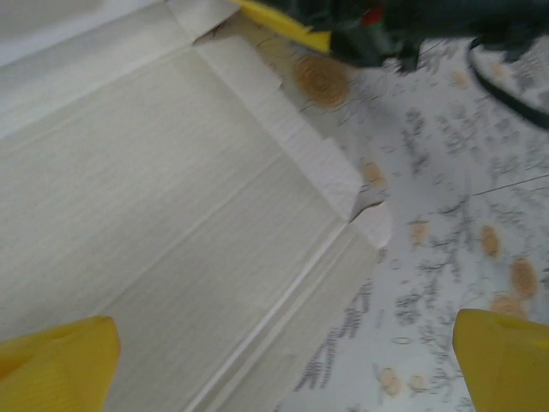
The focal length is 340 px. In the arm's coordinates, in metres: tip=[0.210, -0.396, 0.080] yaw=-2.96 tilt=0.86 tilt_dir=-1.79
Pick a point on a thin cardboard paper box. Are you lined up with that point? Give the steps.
Thin cardboard paper box: pixel (159, 212)
Spot straight below the gripper: (225, 325)
Offset right in the picture ≈ -0.032 m
Offset up in the picture ≈ 0.049 m
Picture right, in the arm's axes = (cos(yaw), sin(yaw)) = (cos(-2.96), sin(-2.96)) = (-0.984, -0.181)
Picture up, in the arm's axes = (-sin(yaw), cos(yaw)) = (0.181, -0.984)
Move = offset right · picture right + offset up · picture up = -0.032 · (-0.984, -0.181) + 0.049 · (0.181, -0.984) = (0.040, -0.042) m
Goal = tip + move = (0.210, -0.396) + (0.040, -0.042) = (0.250, -0.438) m
Length of the move = √(0.040² + (-0.042)²) = 0.058 m
Lined up (within 0.02 m)? 0.058 ≥ 0.02, so no
